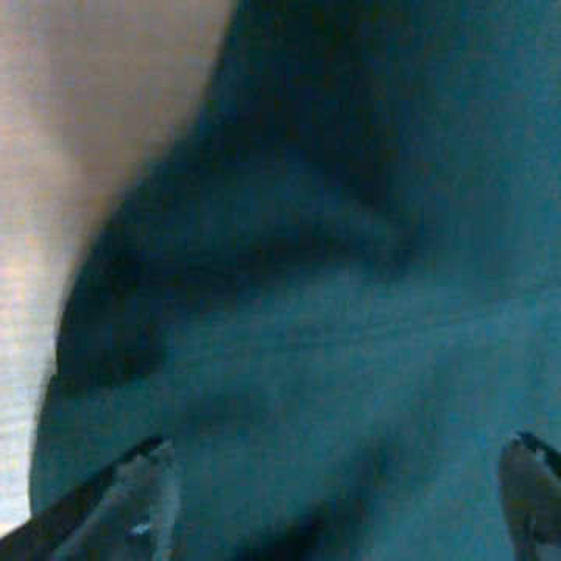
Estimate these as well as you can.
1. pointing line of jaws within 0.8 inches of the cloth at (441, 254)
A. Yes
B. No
B
